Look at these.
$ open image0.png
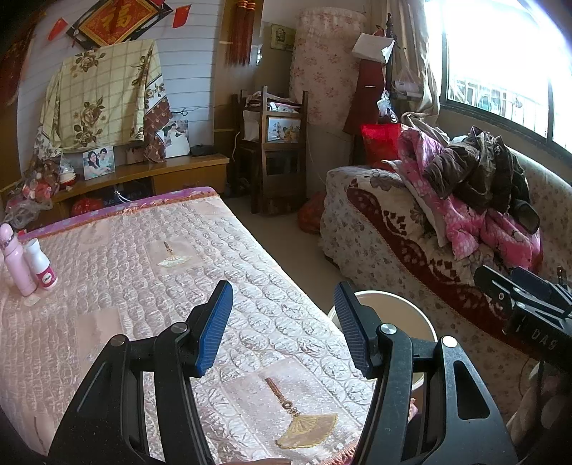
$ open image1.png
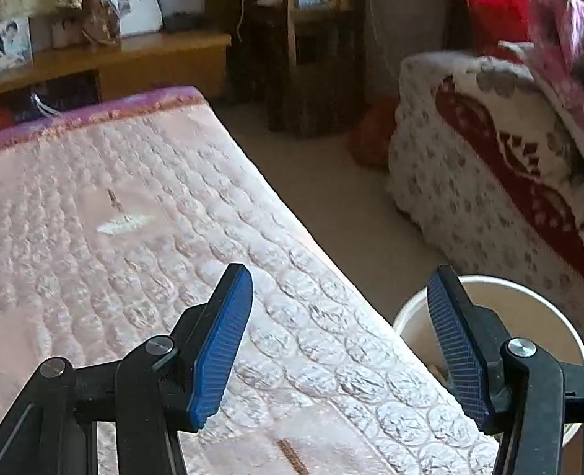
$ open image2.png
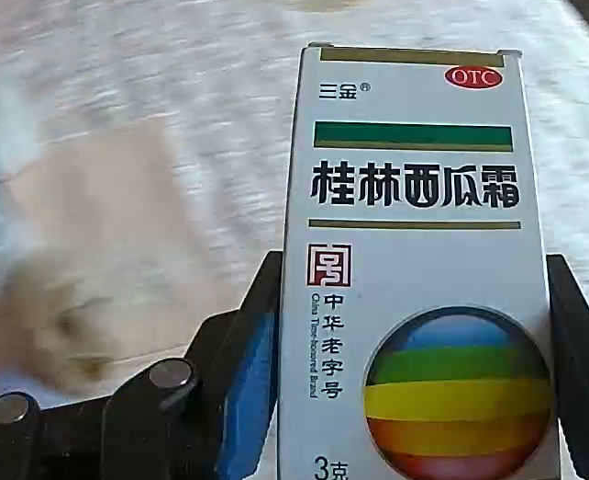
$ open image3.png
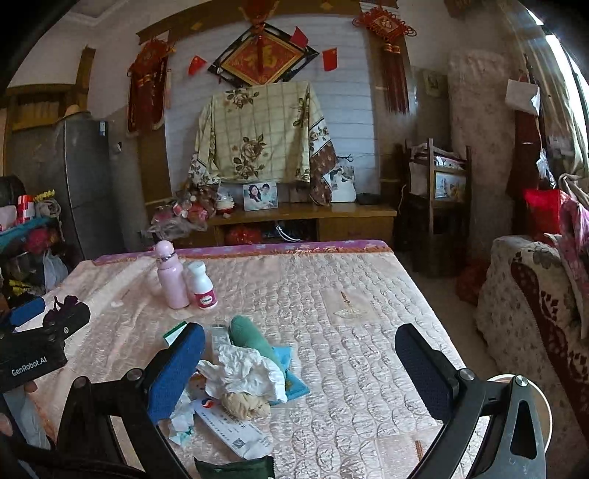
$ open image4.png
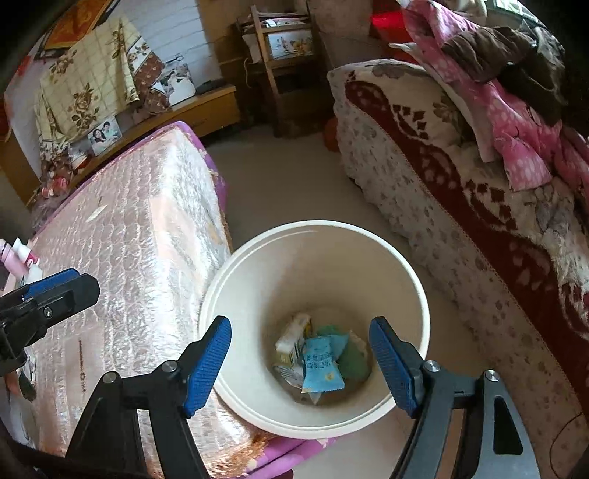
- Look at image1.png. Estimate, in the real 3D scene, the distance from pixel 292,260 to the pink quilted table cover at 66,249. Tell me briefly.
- They're about 25.6 centimeters apart.
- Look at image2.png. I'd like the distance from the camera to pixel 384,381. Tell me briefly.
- Around 9.5 centimeters.
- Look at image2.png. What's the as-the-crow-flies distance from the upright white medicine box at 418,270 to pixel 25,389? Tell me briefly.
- It's about 19.7 centimeters.
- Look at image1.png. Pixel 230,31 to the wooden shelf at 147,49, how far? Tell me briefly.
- Around 50.6 centimeters, point to point.
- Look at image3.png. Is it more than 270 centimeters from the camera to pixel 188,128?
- no
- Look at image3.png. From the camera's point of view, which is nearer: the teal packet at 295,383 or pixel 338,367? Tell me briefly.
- The teal packet at 295,383 is closer.
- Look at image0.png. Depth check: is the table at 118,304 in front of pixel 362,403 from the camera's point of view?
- no
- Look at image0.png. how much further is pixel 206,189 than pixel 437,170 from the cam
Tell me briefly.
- Something like 17.7 centimeters.
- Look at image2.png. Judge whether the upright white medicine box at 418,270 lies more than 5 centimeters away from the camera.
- yes
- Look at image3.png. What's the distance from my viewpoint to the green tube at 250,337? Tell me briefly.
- It's 31.7 centimeters away.
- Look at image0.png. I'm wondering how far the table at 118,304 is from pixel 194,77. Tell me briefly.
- Estimated: 169.3 centimeters.
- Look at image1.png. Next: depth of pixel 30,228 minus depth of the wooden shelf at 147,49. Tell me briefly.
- I'd say -83.0 centimeters.
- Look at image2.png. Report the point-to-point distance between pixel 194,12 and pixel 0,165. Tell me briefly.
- approx 16.8 centimeters
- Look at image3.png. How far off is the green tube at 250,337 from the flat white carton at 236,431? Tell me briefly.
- 14.1 centimeters or so.
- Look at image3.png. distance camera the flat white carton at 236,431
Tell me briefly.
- Looks like 21.8 centimeters.
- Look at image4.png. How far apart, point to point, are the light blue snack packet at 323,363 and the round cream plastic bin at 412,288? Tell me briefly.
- The distance is about 21.0 centimeters.
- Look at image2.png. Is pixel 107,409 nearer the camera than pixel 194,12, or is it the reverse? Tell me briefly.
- That's pixel 107,409.
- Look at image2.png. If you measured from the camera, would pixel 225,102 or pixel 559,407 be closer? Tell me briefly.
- Closer: pixel 559,407
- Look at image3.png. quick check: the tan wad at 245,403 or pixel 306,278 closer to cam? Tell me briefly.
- Pretty sure it's the tan wad at 245,403.
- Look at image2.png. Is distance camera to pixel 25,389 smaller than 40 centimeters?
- yes
